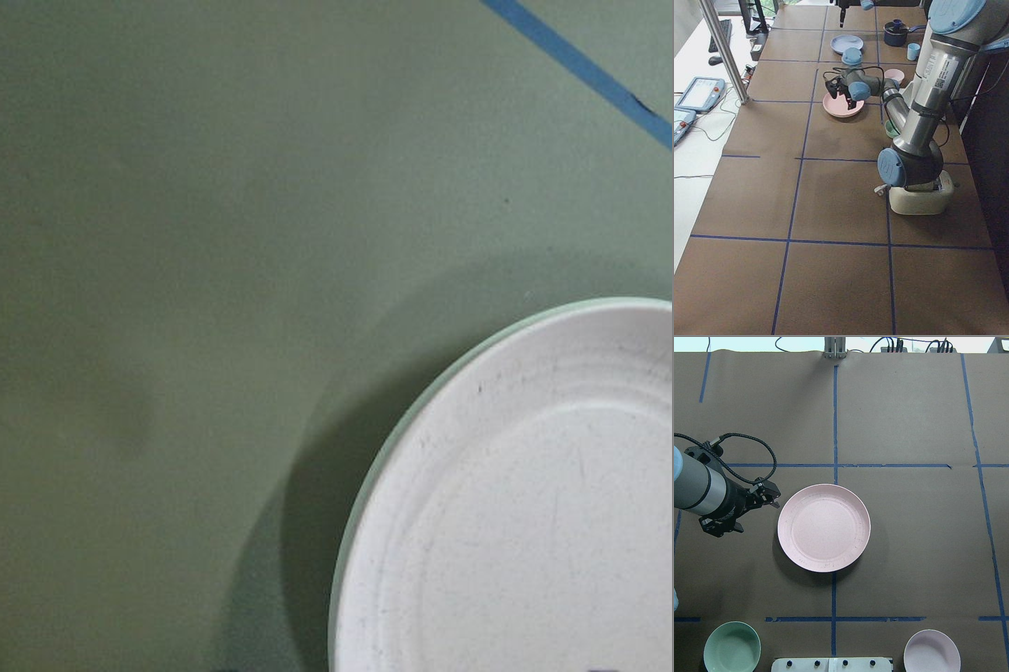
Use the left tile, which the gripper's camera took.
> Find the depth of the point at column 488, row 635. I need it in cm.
24.1
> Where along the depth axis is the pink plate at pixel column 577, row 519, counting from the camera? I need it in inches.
9.8
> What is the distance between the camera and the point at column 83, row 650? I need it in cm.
22.2
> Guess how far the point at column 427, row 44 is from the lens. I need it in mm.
247
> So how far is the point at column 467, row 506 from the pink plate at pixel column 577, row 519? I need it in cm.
4.7
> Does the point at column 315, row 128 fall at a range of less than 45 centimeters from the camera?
Yes
